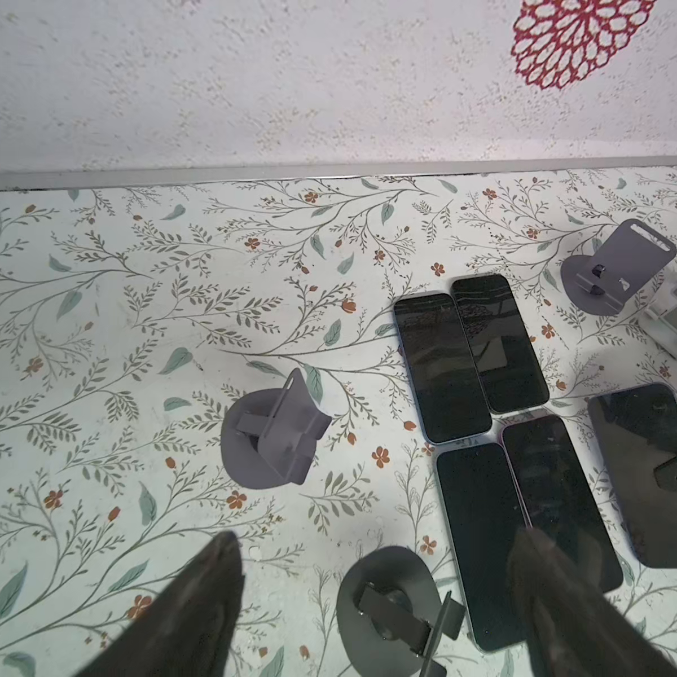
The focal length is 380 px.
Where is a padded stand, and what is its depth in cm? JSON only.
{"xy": [274, 424], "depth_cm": 24.9}
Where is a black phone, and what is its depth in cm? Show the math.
Position in the image: (511, 374)
Opposite edges: (479, 277), (522, 408)
Size in pixels = sqrt((522 - 479)**2 + (408 - 277)**2) = 138 px
True size ~ 14.6 cm
Depth = focal length * true size / size in pixels = 380 * 14.6 / 138 = 40.2 cm
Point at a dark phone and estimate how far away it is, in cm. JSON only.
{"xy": [672, 525], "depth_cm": 35.6}
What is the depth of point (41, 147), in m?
0.416
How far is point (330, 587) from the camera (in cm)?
30.3
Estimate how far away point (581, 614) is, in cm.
7.0
